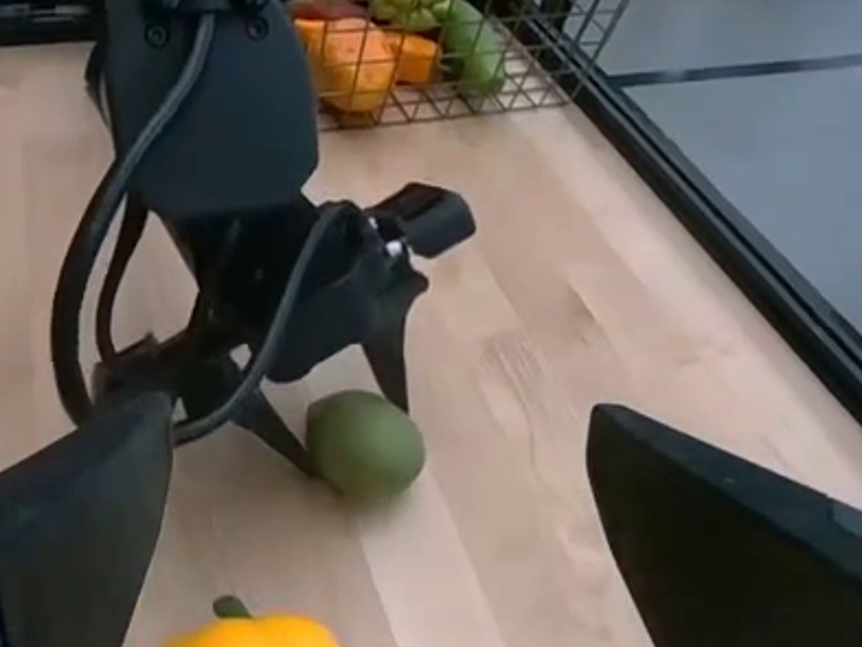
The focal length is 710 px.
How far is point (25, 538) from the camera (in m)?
0.064
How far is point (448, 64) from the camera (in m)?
0.586
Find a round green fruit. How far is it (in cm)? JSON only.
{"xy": [365, 435], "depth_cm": 32.8}
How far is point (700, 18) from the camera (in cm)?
266.8
